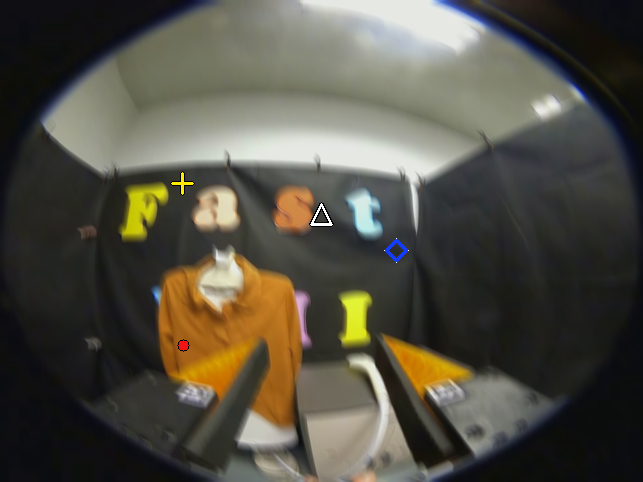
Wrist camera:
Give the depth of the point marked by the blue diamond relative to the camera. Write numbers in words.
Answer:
one thousand one hundred sixty-four millimetres
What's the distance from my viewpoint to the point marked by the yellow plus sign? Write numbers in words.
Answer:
nine hundred forty-eight millimetres
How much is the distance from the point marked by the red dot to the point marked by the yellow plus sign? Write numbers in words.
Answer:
nine hundred two millimetres
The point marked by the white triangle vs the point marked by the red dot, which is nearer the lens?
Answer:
the point marked by the red dot
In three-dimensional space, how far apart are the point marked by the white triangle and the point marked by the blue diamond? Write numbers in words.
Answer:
four hundred seventy-three millimetres
